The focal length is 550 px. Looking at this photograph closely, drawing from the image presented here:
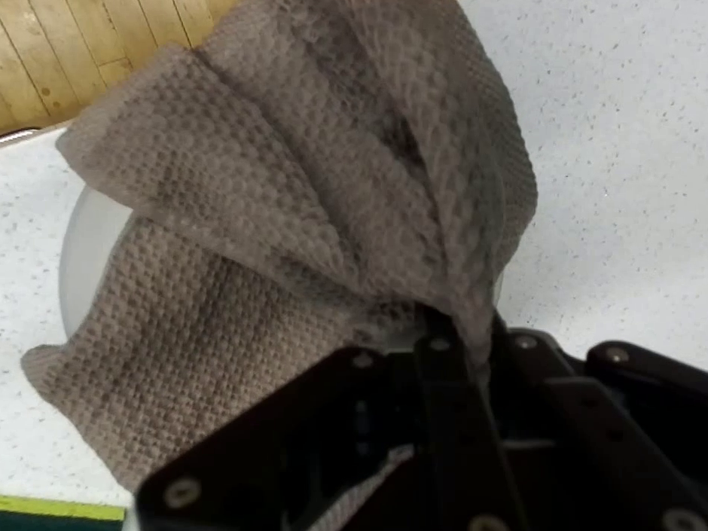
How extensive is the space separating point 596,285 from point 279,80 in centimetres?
33.0

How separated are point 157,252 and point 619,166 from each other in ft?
1.082

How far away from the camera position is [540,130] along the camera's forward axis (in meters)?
0.364

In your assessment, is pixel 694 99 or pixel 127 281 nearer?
pixel 127 281

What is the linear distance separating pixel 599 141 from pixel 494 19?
0.115 metres

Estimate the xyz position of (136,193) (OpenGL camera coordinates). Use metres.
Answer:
(-0.070, 0.023, -0.178)

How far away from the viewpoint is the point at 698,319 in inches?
18.17

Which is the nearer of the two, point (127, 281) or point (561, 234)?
point (127, 281)

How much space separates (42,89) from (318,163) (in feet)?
3.249

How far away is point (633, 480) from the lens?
0.259 ft

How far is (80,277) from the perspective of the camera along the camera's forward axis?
20.9 cm

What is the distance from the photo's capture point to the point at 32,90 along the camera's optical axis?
955 millimetres

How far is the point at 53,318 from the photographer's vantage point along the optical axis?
30.6 cm

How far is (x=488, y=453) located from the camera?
0.087 metres

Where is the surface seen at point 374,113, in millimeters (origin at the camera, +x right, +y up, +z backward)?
(6, 45, -164)

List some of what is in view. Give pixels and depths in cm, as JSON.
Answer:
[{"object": "brown towel", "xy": [301, 199], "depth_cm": 16.5}, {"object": "bowl", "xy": [88, 251], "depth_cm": 20.8}]

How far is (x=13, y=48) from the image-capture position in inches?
36.58

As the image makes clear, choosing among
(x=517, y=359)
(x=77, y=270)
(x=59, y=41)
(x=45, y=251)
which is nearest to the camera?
(x=517, y=359)
